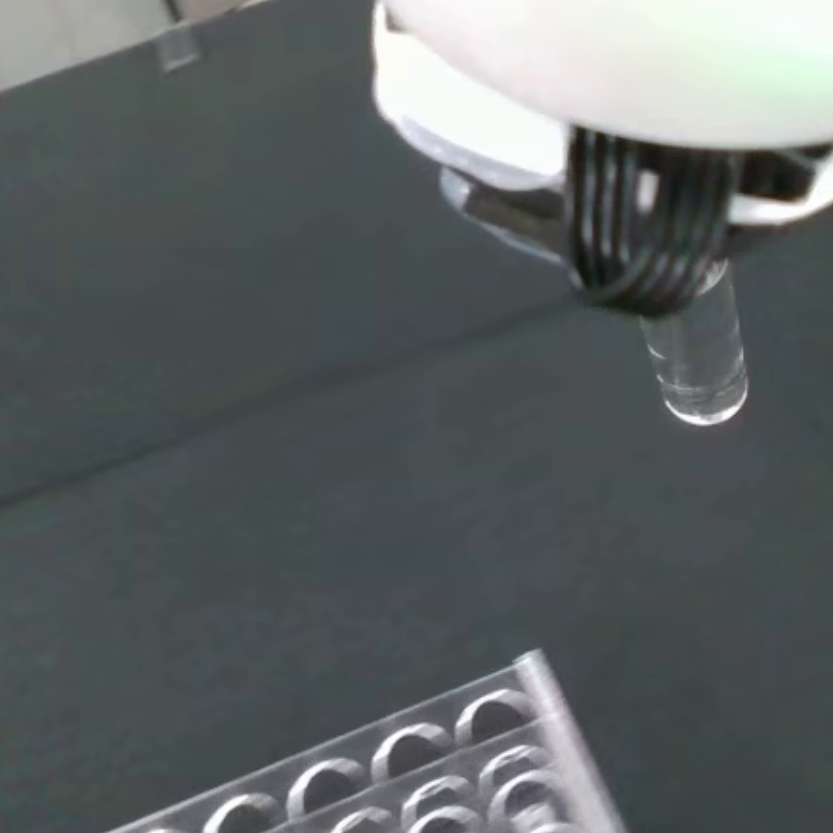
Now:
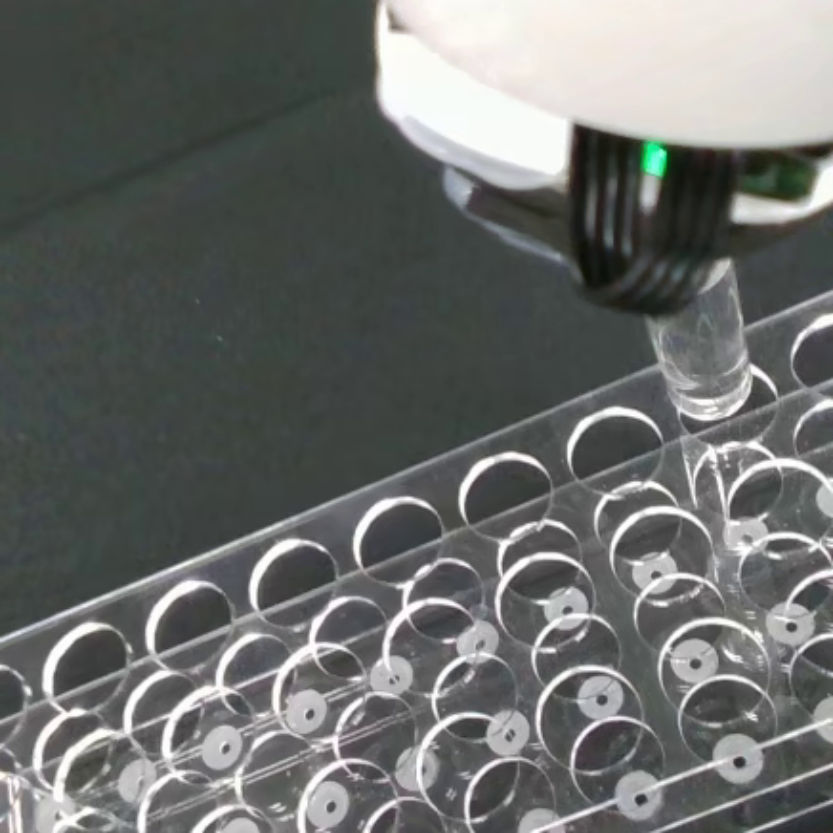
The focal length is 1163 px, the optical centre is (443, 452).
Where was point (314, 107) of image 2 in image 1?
[151, 458]
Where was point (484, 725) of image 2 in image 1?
out of view
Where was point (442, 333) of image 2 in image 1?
[237, 662]
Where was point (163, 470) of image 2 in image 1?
out of view
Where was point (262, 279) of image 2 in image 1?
[91, 607]
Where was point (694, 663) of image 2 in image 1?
out of view
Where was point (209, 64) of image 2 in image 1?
[67, 414]
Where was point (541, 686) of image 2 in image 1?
out of view
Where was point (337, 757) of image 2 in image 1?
out of view
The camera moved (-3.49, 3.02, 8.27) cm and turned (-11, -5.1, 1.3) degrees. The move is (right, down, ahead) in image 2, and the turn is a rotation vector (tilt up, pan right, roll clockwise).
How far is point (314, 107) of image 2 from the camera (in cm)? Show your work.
In image 1: (151, 458)
Lens distortion: small
Without the rotation = (151, 458) rotated by (11, 5.1, -1.3) degrees = (253, 240)
Disparity in y = 240 - 107 = 133 px
Pixels from centre = 240 - 452 = -212 px
Depth = (focal length × move down - pixels from centre × move ahead) / disparity = (1163 × 3.02 - (-212) × 8.27) / 133 = (3512.26 - (-1753.24)) / 133 = 5265.5 / 133 = 39.6 cm
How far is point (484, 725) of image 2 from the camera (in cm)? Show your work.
In image 1: out of view, so can't triangulate
Estimated depth ≈ 28.2 cm
